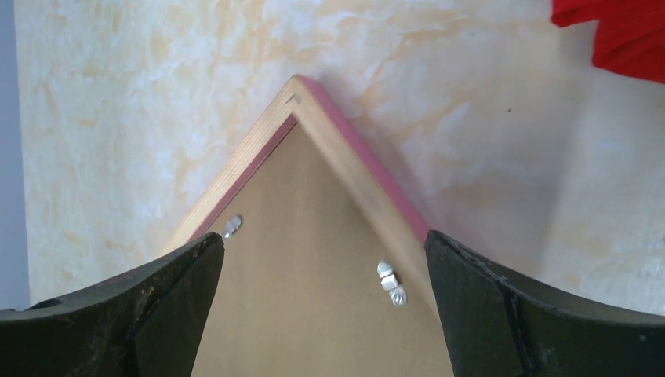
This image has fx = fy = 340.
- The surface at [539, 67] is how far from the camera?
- 13.8cm
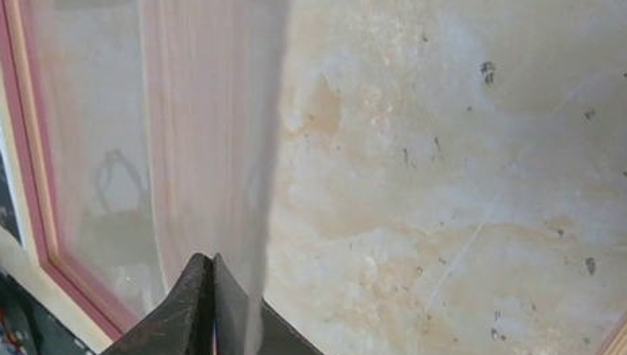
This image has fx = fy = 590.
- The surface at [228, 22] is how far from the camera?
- 20.7cm
